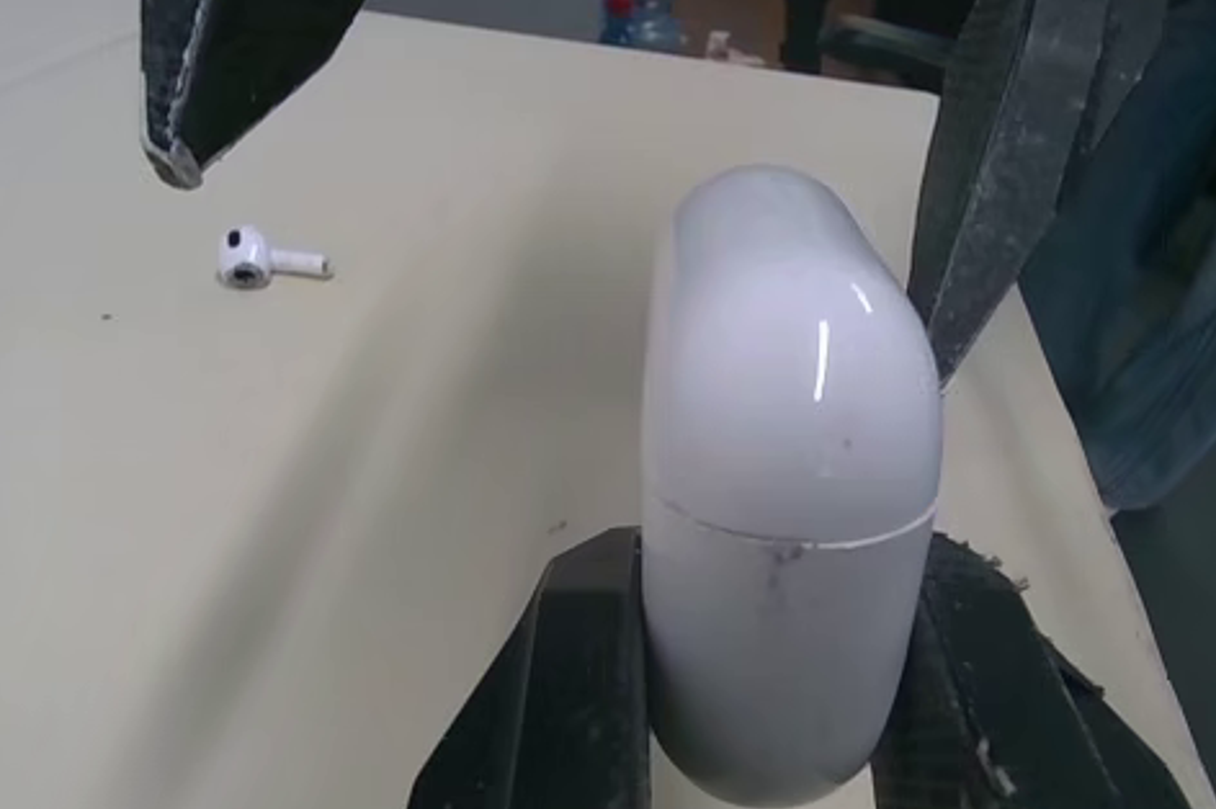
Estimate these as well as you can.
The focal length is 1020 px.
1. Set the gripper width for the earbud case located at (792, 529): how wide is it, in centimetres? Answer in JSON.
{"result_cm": 2.0}
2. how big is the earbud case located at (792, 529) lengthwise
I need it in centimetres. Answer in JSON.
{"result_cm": 4.9}
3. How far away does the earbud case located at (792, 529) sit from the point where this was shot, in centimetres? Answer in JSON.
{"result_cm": 6.3}
